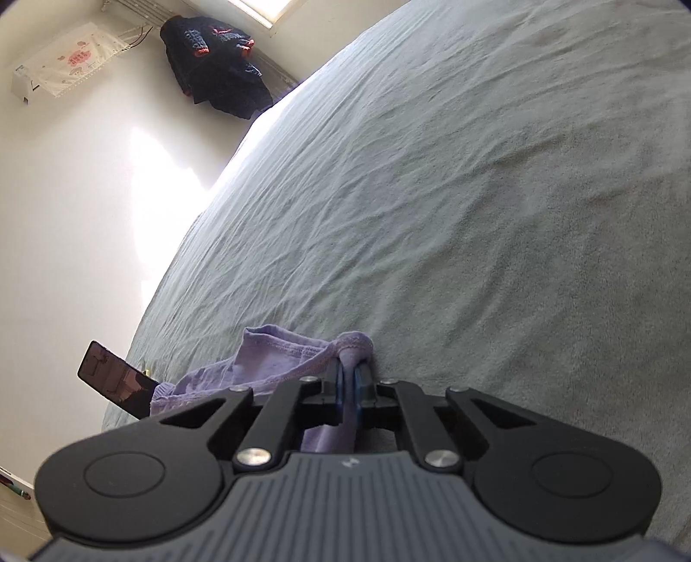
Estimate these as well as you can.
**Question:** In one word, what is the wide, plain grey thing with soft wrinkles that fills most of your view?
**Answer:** Bedsheet

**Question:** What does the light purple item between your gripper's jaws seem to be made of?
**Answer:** Soft fabric

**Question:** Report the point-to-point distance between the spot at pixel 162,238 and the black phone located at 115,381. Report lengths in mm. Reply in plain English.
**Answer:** About 1552 mm apart.

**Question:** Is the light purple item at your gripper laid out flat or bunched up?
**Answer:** Bunched up

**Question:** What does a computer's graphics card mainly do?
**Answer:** It processes and renders the images shown on the screen.

